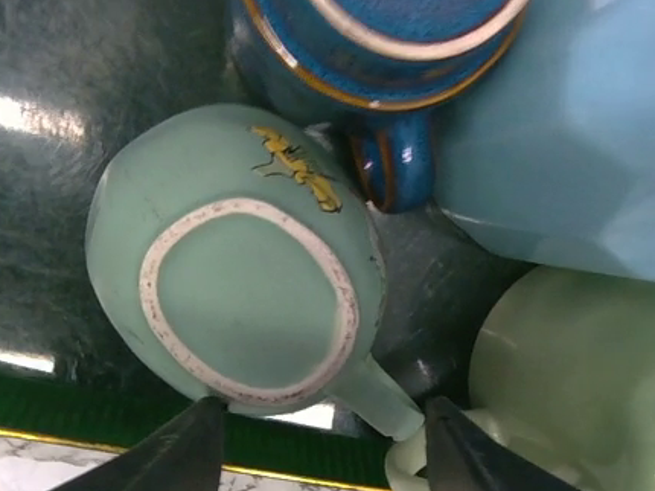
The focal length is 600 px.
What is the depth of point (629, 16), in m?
0.105
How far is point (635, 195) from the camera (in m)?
0.109
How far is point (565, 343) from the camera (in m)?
0.171
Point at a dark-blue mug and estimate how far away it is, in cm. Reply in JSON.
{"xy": [358, 46], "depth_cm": 10.5}
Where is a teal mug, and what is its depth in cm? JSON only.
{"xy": [232, 252], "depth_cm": 12.3}
